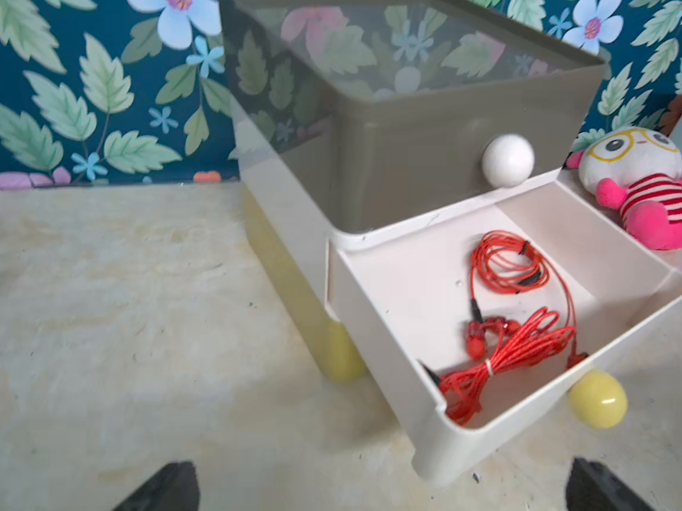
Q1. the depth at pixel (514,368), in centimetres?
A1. 24.5 cm

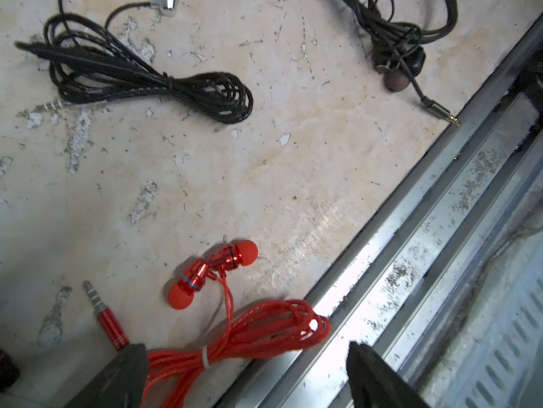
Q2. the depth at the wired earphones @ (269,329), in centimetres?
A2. 12.4 cm

